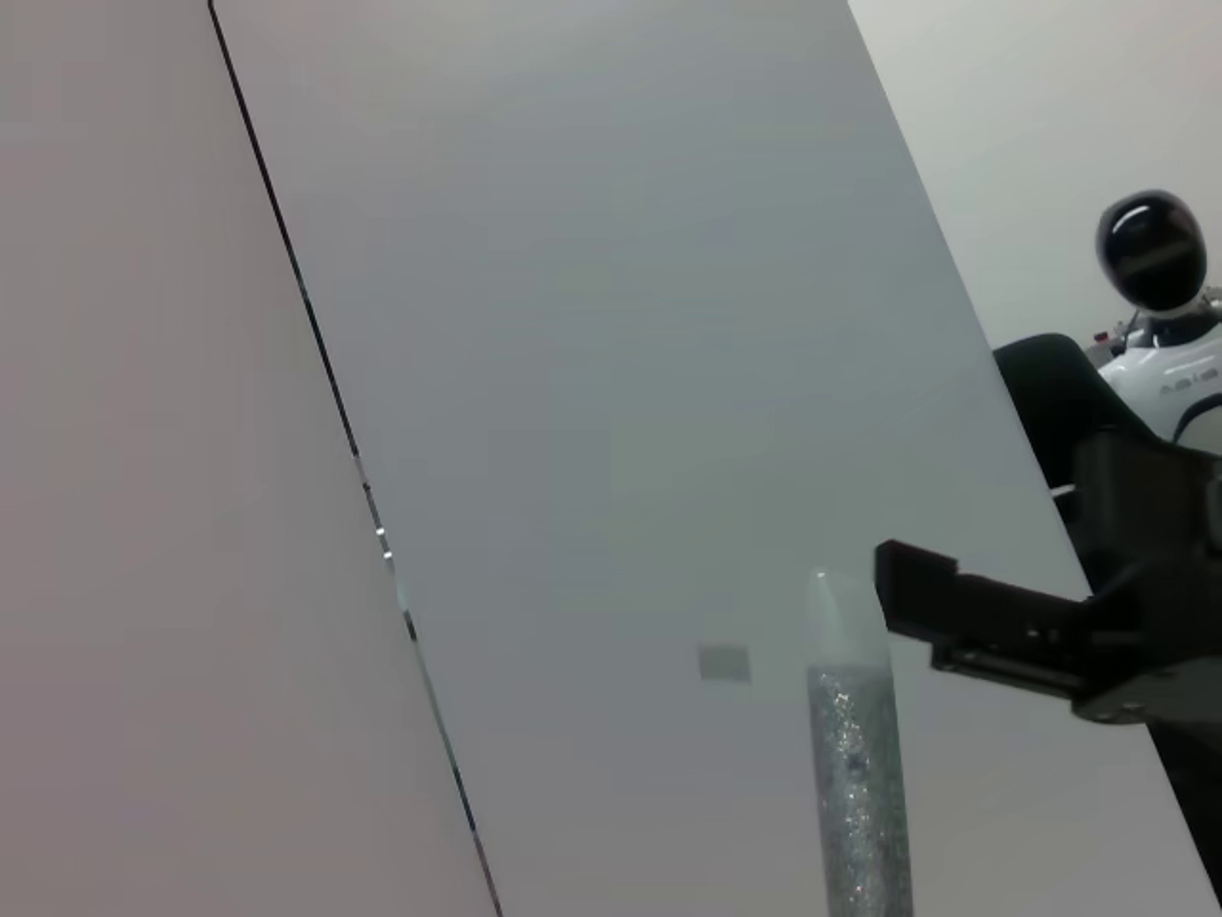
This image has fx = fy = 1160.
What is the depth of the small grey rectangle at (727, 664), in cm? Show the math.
Physical span ~ 2.9 cm
Edges: (699, 664), (749, 664)
Span in the image = 749 - 699 = 50 px
Depth = focal length * physical span / span in the image = 1160 * 2.9 / 50 = 67.3 cm
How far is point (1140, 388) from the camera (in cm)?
200.0
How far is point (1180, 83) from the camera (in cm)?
229.6
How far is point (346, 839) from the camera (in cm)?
64.8
